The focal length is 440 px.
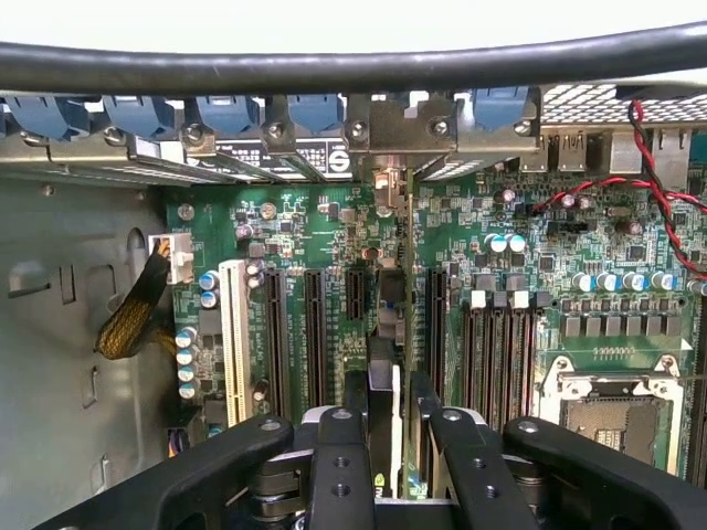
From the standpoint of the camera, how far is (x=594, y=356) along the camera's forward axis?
226 mm

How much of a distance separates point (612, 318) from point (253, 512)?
199 mm

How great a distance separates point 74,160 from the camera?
11.0 centimetres

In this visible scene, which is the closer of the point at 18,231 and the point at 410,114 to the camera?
the point at 410,114

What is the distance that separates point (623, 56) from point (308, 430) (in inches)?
4.00

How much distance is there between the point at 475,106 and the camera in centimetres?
9.5

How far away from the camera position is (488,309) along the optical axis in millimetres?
215

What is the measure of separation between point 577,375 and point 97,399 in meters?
0.226

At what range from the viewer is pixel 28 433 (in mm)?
138

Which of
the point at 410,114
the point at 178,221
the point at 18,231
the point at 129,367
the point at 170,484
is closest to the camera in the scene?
the point at 170,484

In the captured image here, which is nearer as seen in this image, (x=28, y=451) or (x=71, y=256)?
(x=28, y=451)

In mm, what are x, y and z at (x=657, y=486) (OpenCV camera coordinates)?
(56, 40, 79)

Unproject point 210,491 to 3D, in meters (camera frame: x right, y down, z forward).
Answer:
(-0.029, 0.045, 0.087)

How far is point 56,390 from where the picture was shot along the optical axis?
0.496 ft

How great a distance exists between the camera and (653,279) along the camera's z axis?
0.221 metres

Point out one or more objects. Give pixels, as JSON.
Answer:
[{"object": "thick black cable", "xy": [331, 70]}, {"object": "gpu", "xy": [388, 320]}]

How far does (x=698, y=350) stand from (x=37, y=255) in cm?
30.2

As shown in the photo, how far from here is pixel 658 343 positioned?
22.5cm
